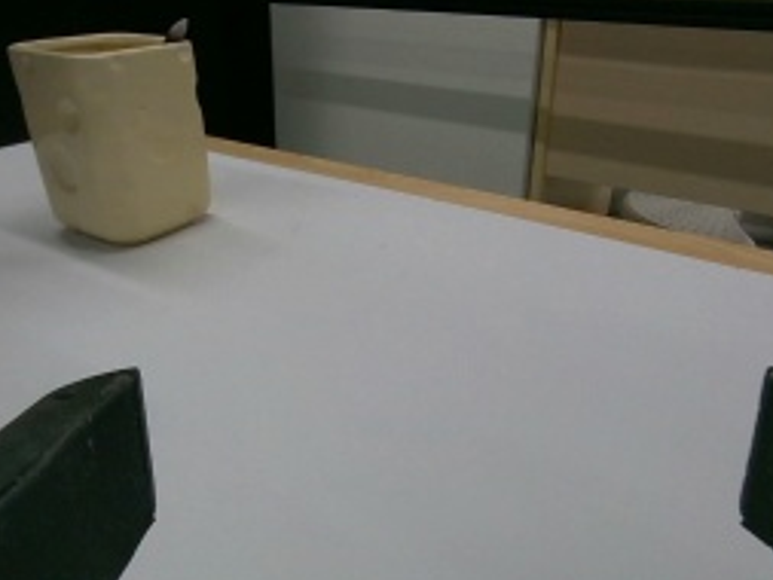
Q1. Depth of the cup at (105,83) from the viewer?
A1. About 13.9 inches

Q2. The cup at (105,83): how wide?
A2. About 3.9 inches

